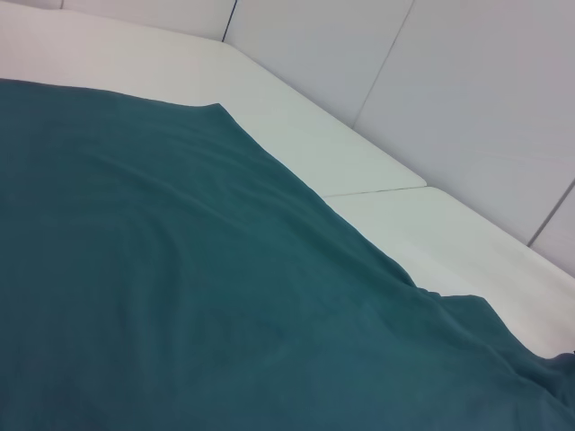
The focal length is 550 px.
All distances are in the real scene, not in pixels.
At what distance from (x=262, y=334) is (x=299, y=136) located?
0.495m

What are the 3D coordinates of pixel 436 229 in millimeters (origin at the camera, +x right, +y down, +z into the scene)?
(213, 14, 755)

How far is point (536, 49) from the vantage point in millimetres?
810

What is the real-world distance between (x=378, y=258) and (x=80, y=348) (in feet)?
1.133

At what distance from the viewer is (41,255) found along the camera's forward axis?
392 mm

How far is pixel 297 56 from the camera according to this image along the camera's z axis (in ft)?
3.554

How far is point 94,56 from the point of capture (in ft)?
2.561

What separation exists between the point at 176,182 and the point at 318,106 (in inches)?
22.00

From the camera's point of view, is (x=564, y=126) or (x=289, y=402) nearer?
(x=289, y=402)

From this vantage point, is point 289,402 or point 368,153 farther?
point 368,153

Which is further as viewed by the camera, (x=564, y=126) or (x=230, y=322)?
(x=564, y=126)

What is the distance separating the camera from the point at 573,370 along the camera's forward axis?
0.529 metres

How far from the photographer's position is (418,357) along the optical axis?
0.469 meters

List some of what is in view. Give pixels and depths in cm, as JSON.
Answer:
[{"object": "shirt", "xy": [181, 287], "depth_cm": 42.1}]

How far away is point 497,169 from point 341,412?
61.2 centimetres

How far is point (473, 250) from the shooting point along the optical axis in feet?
2.441

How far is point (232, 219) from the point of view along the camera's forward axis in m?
0.542

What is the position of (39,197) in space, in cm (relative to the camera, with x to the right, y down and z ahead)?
(-19.7, -1.8, 44.9)
